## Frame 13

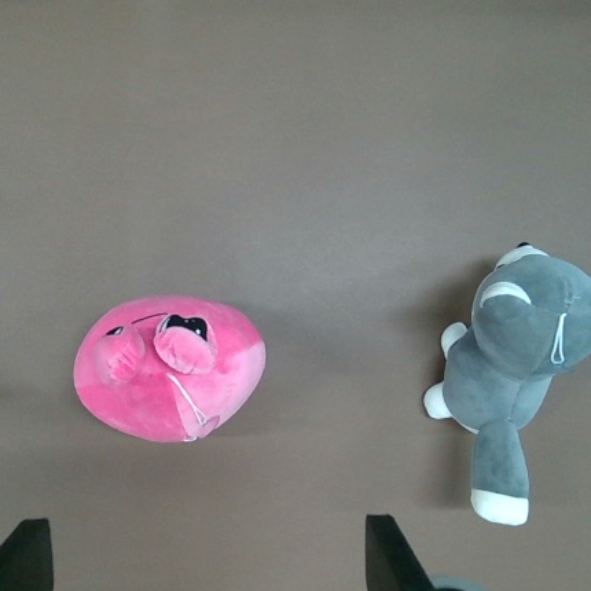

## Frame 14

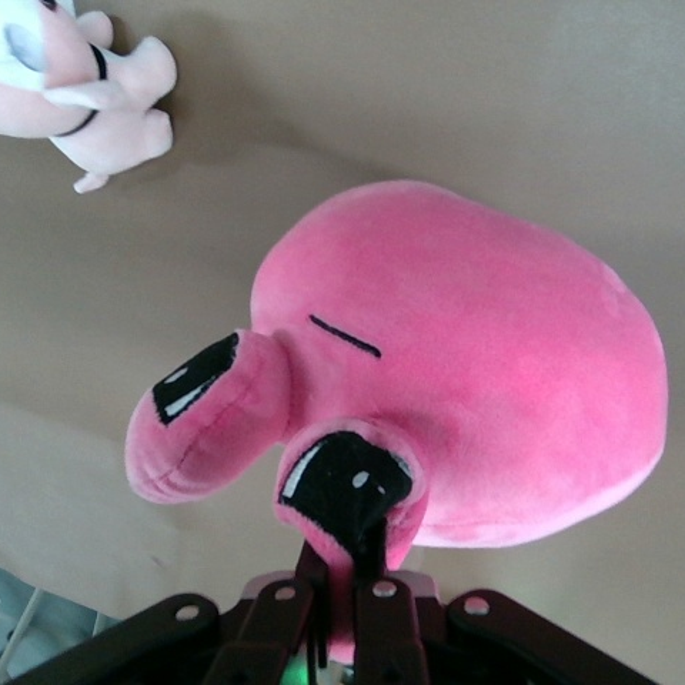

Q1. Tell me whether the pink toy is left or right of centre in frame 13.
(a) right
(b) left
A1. b

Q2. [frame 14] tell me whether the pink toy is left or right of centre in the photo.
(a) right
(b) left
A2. a

